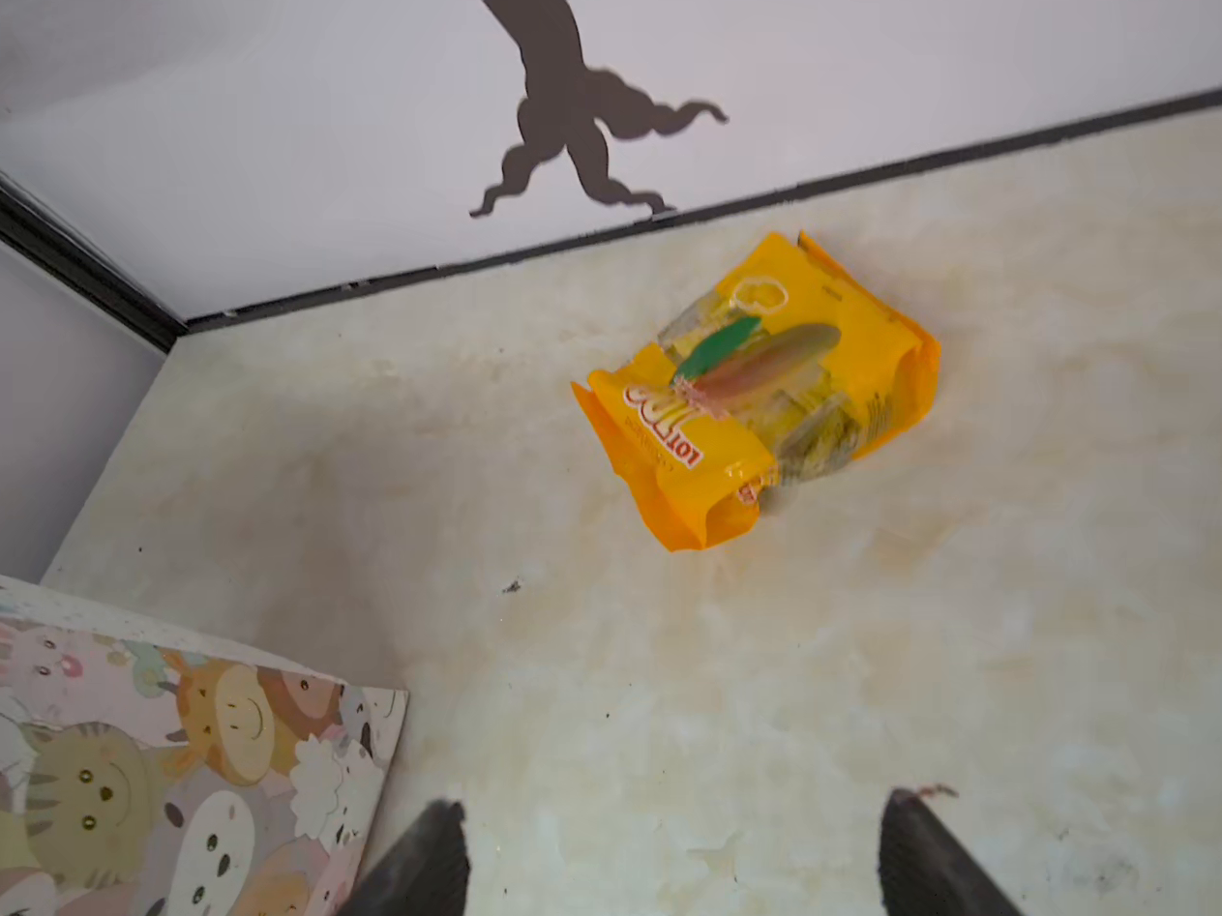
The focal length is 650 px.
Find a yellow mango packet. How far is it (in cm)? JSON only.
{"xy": [787, 373], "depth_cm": 34.6}
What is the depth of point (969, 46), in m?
0.448
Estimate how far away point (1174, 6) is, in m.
0.413
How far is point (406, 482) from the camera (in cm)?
50.8
